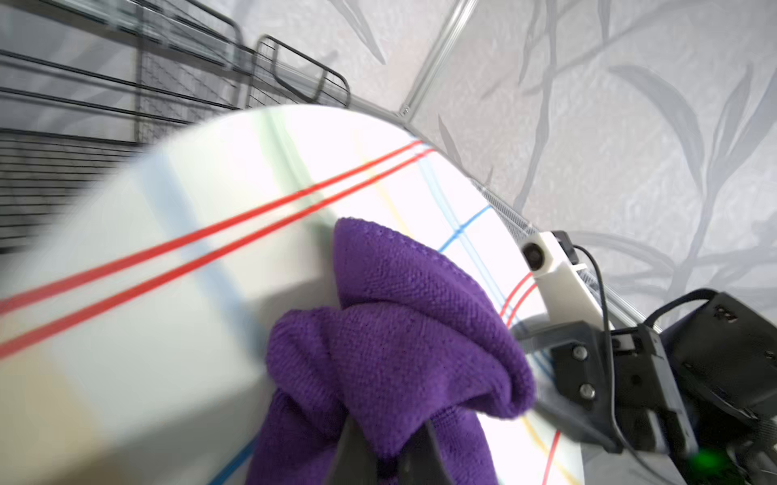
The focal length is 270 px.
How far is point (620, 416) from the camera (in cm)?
15.5
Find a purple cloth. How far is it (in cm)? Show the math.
Location: (417, 354)
Edges: (268, 346), (534, 389)
Size in the image = sqrt((534 - 268)^2 + (389 - 346)^2) = 269 px
Real size: about 7.7 cm
Distance = focal length * real size / size in the image = 270 * 7.7 / 269 = 7.7 cm
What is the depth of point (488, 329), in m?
0.078
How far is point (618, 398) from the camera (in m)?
0.161
